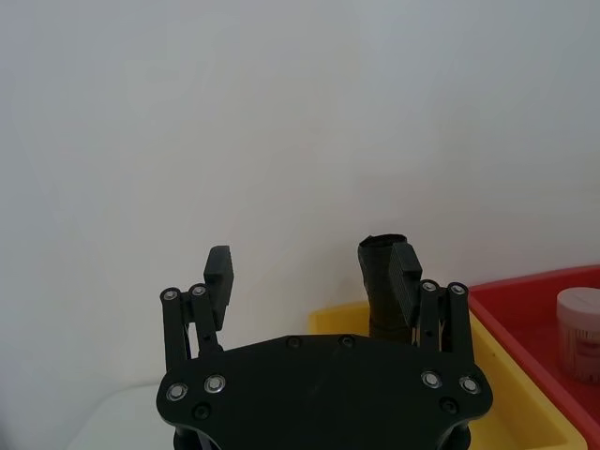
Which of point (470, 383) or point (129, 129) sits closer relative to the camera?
point (470, 383)

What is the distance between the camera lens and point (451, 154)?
41.7 cm

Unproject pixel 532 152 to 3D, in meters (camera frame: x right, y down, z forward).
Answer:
(0.271, -0.086, 0.424)

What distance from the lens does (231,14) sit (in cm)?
36.9

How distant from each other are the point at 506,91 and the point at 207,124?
332 millimetres

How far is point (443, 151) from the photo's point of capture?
0.42 meters

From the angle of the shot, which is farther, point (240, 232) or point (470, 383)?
point (240, 232)

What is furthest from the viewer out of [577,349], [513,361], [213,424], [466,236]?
[466,236]

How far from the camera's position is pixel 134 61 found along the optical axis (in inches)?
14.74

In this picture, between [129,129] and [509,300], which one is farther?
[509,300]

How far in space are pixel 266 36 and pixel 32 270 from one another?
0.36 m

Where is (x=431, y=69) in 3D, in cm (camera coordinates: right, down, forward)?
(14.3, -16.9, 39.6)

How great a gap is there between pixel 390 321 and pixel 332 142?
197 mm

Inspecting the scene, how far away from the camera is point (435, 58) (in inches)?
15.50

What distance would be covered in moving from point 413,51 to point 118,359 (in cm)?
48.5

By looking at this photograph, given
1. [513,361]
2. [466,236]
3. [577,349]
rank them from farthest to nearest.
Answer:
[466,236] → [577,349] → [513,361]

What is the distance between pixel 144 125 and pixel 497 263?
43.5 cm

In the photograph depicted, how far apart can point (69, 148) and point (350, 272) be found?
0.34 meters

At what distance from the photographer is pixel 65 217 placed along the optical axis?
1.321ft

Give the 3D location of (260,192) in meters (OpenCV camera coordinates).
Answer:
(-0.043, -0.037, 0.411)

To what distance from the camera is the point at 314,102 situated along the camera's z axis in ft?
1.29

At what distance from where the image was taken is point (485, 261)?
0.44 meters

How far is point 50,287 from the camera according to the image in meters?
0.42
